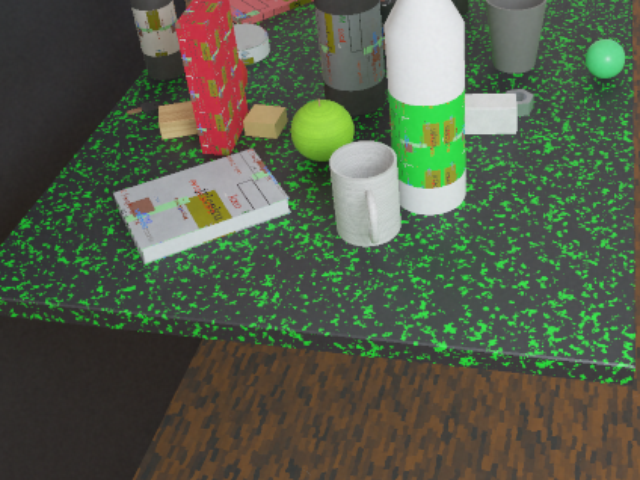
[request] If you measured straight from the mug located at (366, 195) to the block located at (264, 121) with a ruler, what would you get?
A) 0.298 metres
B) 0.522 metres
C) 0.914 metres
[reply] A) 0.298 metres
[request] From where this photo was taken, how far away is the block located at (264, 121)?
A) 4.730 metres
B) 1.267 metres
C) 1.965 metres
D) 3.049 metres
[reply] B) 1.267 metres
[request] Say the depth of the book located at (200, 204).
A) 1.746 metres
B) 0.742 metres
C) 1.138 metres
D) 0.484 metres
[reply] C) 1.138 metres
[request] How far is the book located at (200, 204) from point (356, 94)?
A) 0.288 metres
B) 0.485 metres
C) 0.171 metres
D) 0.102 metres
[reply] A) 0.288 metres
[request] Camera distance of the mug located at (366, 195)?
A) 1.974 metres
B) 0.529 metres
C) 1.021 metres
D) 3.814 metres
[reply] C) 1.021 metres
[request] In this picture, how far from the camera is point (168, 180)?
A) 3.344 metres
B) 2.366 metres
C) 1.184 metres
D) 1.673 metres
[reply] C) 1.184 metres
[request] What's the camera depth reading for point (356, 94)?
A) 0.606 metres
B) 1.279 metres
C) 0.287 metres
D) 2.703 metres
[reply] B) 1.279 metres
[request] Determine whether point (366, 104) is positioned at a distance of less than 3 metres from the camera.
A) Yes
B) No
[reply] A) Yes
